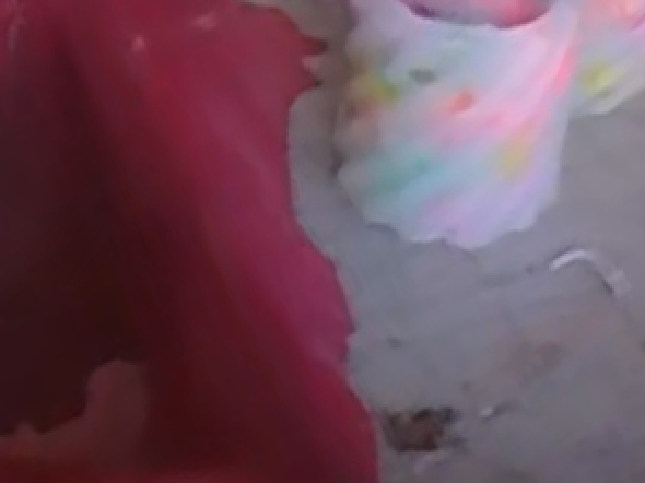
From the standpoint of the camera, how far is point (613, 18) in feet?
1.64

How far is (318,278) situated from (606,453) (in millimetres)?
102

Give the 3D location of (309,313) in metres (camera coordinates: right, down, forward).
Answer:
(-0.004, 0.021, 0.472)

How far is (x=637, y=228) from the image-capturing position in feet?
1.63

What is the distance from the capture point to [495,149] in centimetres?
46.7

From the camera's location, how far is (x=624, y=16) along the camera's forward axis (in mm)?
500

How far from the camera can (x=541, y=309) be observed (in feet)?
1.55

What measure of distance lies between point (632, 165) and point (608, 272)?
54 mm

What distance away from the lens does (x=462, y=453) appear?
17.16 inches

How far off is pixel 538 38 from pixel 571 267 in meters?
0.07

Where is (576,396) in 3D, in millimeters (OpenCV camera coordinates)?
(70, 43, 446)

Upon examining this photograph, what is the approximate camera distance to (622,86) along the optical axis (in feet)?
1.74

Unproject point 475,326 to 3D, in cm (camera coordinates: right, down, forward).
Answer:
(4.4, 2.4, 46.6)

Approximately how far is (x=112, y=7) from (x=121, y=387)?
184 mm

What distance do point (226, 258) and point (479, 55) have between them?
116mm

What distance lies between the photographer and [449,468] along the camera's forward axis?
0.43 meters

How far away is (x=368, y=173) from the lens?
0.49m
